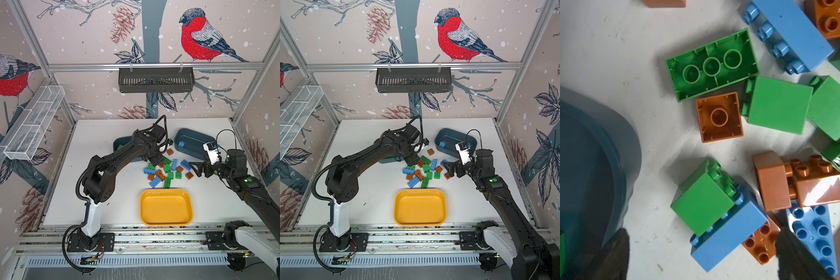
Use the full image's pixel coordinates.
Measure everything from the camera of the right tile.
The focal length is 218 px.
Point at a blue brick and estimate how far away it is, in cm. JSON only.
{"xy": [728, 239], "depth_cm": 16.6}
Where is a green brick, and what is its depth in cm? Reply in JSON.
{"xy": [702, 199], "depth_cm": 16.4}
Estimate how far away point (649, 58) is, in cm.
18.5
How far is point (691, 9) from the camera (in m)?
0.177
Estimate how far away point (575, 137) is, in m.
0.197
